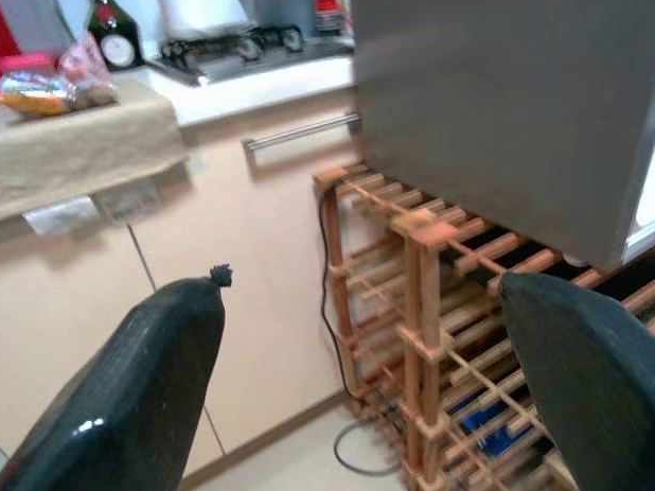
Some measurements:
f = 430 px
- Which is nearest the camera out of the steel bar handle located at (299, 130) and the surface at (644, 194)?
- The surface at (644, 194).
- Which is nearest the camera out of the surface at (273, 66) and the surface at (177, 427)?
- The surface at (177, 427).
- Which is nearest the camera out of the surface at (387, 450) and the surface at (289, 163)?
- The surface at (289, 163).
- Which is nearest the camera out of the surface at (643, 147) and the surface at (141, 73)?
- The surface at (643, 147).
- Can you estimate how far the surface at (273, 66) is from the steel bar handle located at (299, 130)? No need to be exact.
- Around 100mm.
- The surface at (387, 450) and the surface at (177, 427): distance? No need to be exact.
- Around 968mm.
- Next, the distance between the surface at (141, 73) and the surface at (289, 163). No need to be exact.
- Around 400mm.
